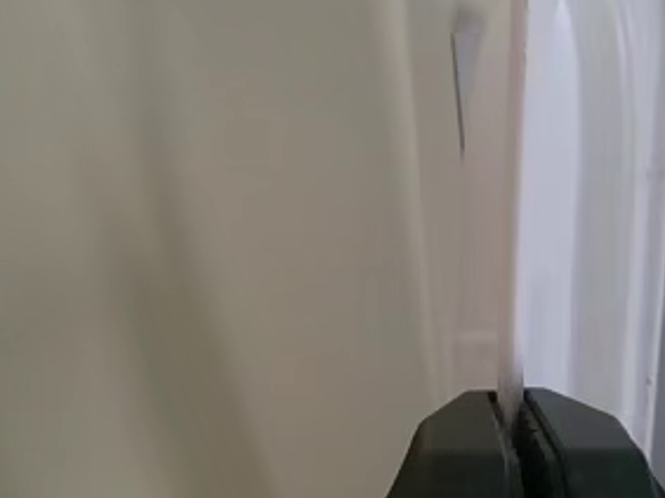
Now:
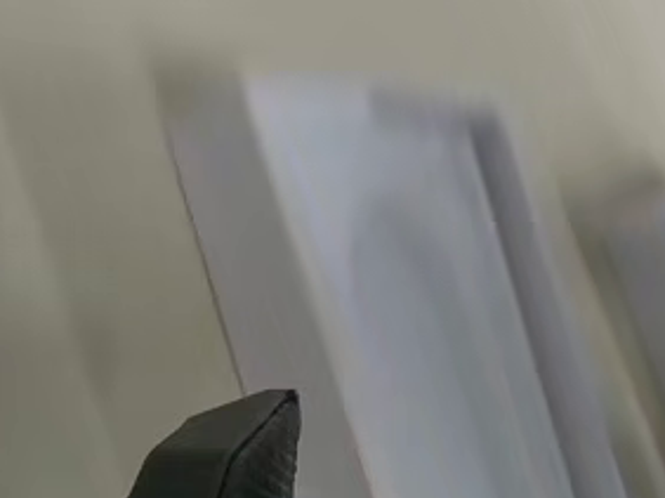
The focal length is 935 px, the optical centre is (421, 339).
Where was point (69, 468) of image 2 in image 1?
[191, 406]
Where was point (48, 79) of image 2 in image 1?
[196, 67]
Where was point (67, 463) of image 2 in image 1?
[190, 402]
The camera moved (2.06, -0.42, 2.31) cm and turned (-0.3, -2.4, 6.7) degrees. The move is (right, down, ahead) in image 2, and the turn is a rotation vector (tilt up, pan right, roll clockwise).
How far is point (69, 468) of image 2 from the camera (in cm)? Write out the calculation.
Same point in image 1: (191, 406)
Lens distortion: small
With the camera's turn undone = (191, 406) rotated by (0.3, 2.4, -6.7) degrees = (241, 424)
Shift in x = 241 - 69 = 172 px
Pixels from centre = 241 - 421 = -180 px
Depth = (focal length * move right - pixels from centre * move ahead) / shift = (935 * 2.06 - (-180) * 2.31) / 172 = (1926.1 - (-415.8)) / 172 = 2341.9 / 172 = 13.6 cm
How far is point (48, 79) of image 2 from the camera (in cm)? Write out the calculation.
Same point in image 1: (196, 67)
Lens distortion: small
With the camera's turn undone = (196, 67) rotated by (0.3, 2.4, -6.7) degrees = (207, 90)
Shift in x = 207 - 48 = 159 px
Pixels from centre = 207 - 421 = -214 px
Depth = (focal length * move right - pixels from centre * move ahead) / shift = (935 * 2.06 - (-214) * 2.31) / 159 = (1926.1 - (-494.34)) / 159 = 2420.44 / 159 = 15.2 cm
